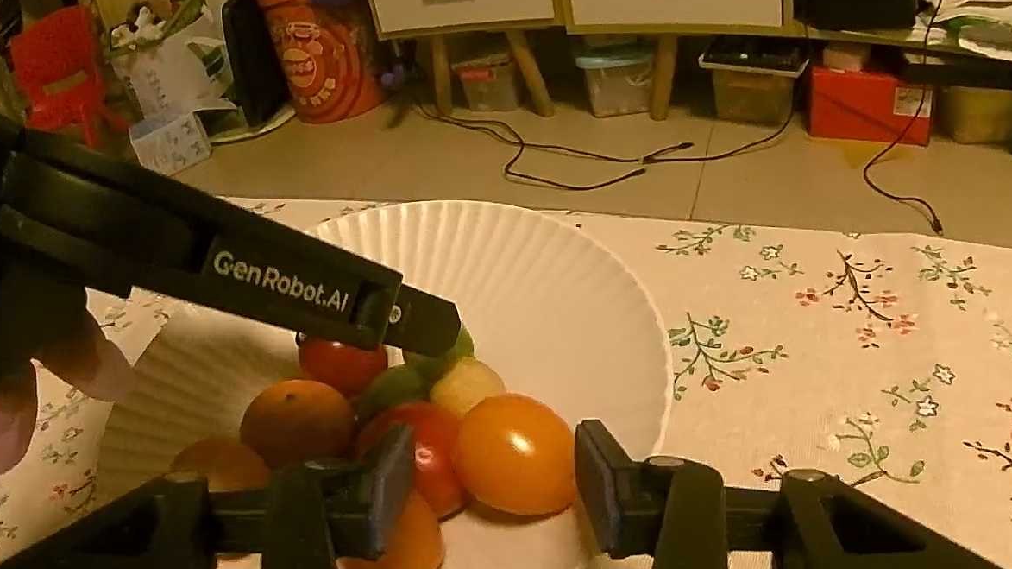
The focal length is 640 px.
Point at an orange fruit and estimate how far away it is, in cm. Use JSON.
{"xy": [514, 456], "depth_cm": 15.9}
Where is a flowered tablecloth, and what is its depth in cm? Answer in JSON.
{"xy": [931, 391], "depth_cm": 19.7}
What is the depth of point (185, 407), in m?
0.236
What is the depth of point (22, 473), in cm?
25.9
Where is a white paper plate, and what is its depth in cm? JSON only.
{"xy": [551, 270], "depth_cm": 25.3}
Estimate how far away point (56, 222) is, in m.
0.096
